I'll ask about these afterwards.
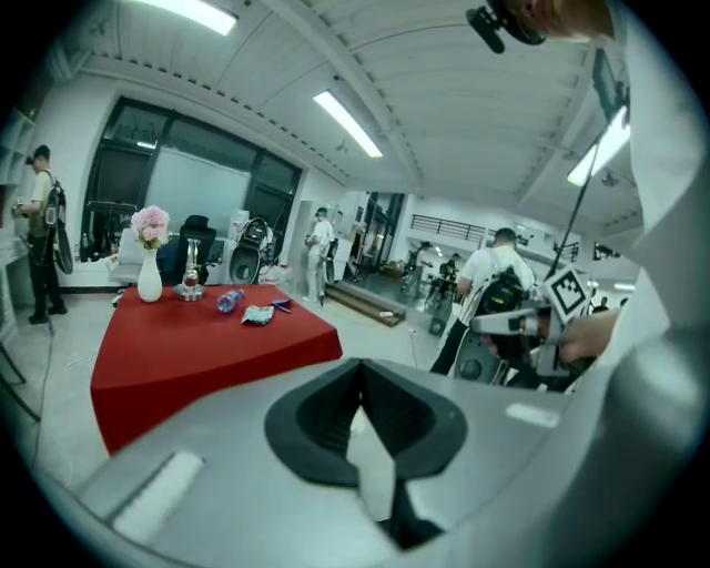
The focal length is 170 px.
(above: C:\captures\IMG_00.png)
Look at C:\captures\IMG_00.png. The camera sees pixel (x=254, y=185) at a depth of 8 feet.
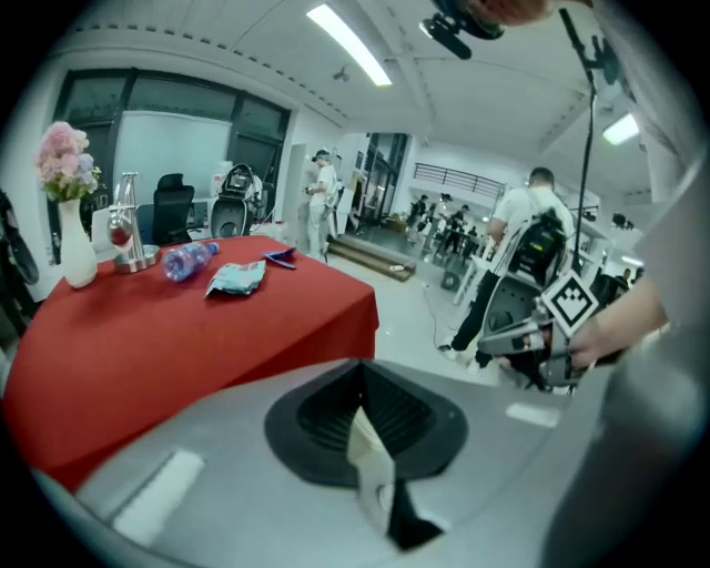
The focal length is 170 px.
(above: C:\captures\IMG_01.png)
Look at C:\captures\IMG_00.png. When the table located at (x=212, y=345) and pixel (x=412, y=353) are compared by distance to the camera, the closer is the table located at (x=212, y=345).
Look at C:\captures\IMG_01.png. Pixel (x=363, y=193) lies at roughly 13 feet from the camera.
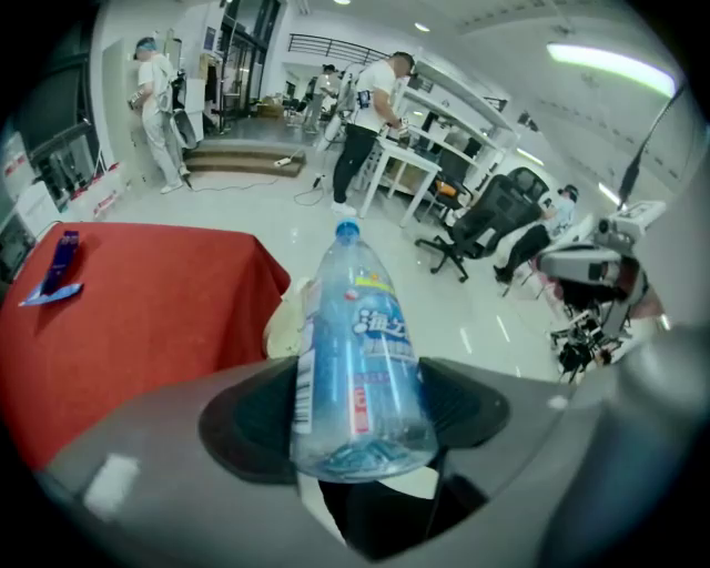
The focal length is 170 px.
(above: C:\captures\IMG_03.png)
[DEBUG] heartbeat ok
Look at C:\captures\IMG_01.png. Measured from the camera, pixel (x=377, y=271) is 9 feet away.
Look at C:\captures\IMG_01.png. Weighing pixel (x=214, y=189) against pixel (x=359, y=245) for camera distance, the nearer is pixel (x=214, y=189).
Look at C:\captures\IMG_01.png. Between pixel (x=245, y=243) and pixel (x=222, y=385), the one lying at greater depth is pixel (x=245, y=243).
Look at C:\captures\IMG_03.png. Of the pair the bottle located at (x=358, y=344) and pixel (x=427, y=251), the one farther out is pixel (x=427, y=251).
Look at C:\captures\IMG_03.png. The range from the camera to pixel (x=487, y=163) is 7 feet.
